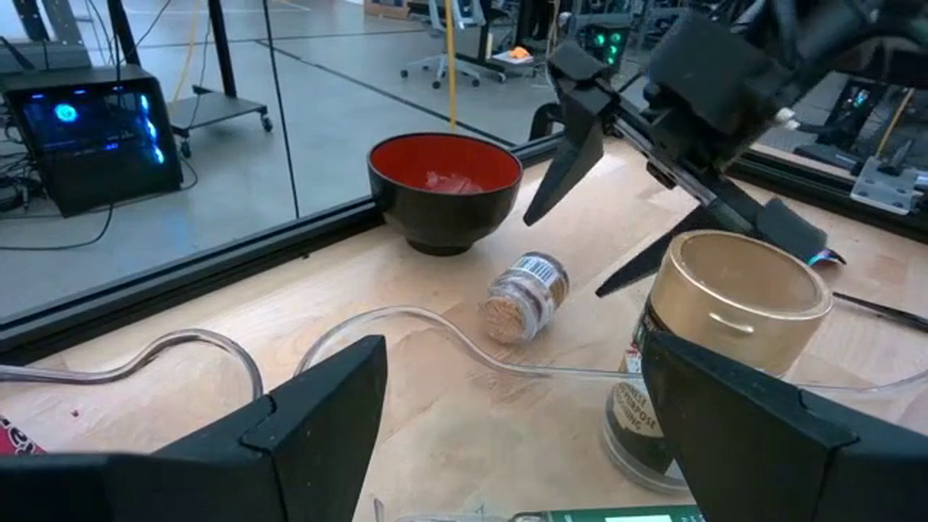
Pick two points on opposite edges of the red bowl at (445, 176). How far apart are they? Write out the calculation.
True size ≈ 9.6 cm
Edge pixels: (373, 194), (515, 194)
Size in the image = 515 - 373 = 142 px
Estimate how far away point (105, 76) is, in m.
1.813
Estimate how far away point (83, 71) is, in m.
1.834
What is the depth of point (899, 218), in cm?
46.0
